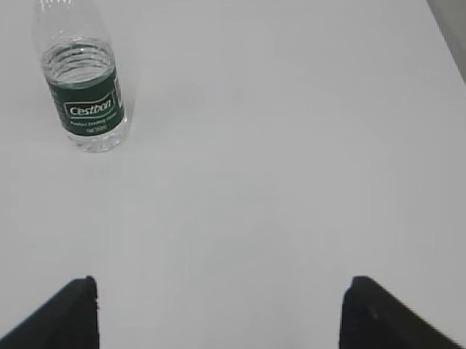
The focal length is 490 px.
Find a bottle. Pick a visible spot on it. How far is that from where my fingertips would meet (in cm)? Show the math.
Where the fingertips would meet: pixel (216, 293), depth ≈ 12.1 cm
Bottle: pixel (72, 40), depth ≈ 34.9 cm
Forward = object depth − fingertip depth = 34.9 − 12.1 = 22.8 cm
Right of the fingertips ≈ -10.5 cm
Down from the fingertips ≈ -13.3 cm
Distance = √(forward² + right² + down²) = √(22.8² + (-10.5)² + (-13.3)²) = 28.4 cm
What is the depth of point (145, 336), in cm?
32.5
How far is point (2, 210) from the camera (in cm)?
39.2
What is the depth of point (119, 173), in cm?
41.3
